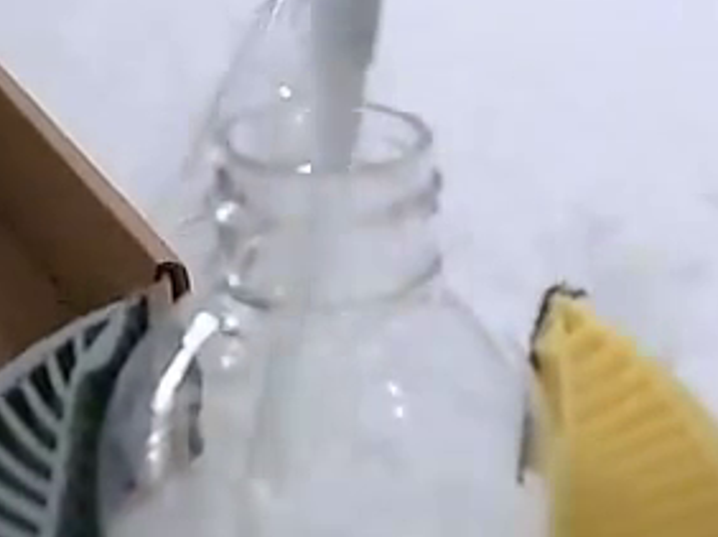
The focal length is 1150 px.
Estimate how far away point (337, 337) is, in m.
0.10
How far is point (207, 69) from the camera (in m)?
0.35
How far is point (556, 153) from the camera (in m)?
0.31
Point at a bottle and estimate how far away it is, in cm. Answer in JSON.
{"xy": [324, 492], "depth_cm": 10.2}
